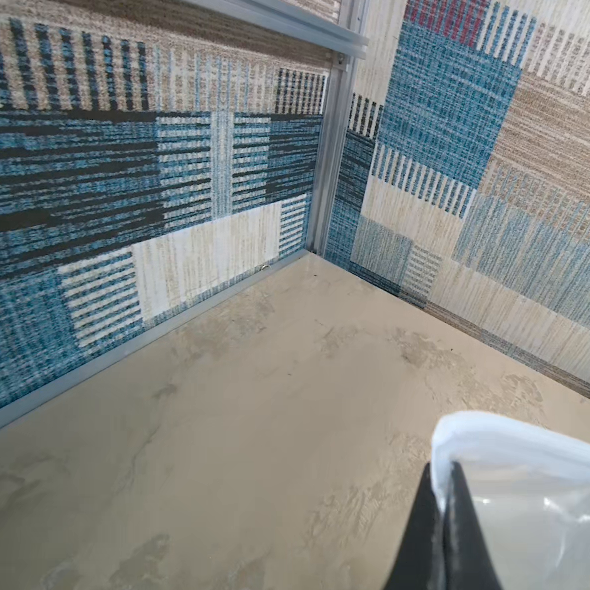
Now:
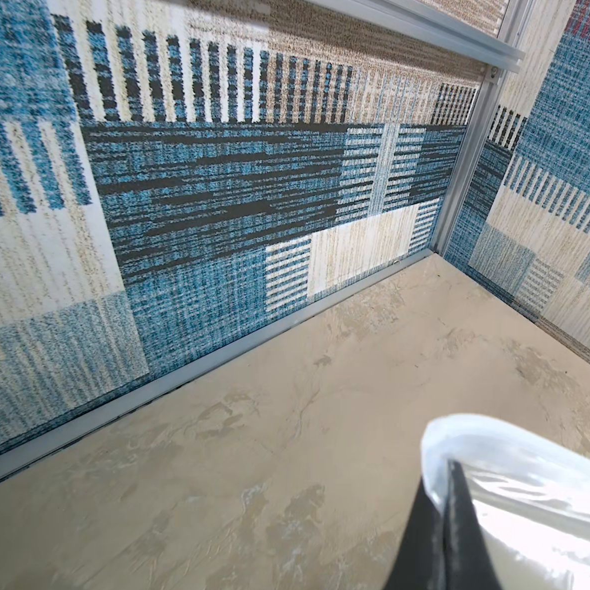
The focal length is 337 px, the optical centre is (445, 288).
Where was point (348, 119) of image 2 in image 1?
[154, 106]
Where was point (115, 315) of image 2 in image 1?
out of view
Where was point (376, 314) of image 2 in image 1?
[237, 326]
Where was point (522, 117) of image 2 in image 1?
[378, 105]
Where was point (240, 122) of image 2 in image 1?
out of view
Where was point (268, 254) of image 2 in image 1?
[65, 276]
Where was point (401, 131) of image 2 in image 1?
[236, 120]
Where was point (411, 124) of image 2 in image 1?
[249, 113]
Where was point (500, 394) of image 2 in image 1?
[385, 384]
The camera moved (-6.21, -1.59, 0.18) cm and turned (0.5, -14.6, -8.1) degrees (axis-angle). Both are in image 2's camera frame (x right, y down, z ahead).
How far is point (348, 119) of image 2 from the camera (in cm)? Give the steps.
Same point in image 1: (154, 106)
Lens distortion: small, but non-square pixels can throw off triangulation
Depth: about 42.6 cm
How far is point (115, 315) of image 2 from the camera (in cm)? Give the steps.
Same point in image 1: out of view, so can't triangulate
Depth: about 32.2 cm
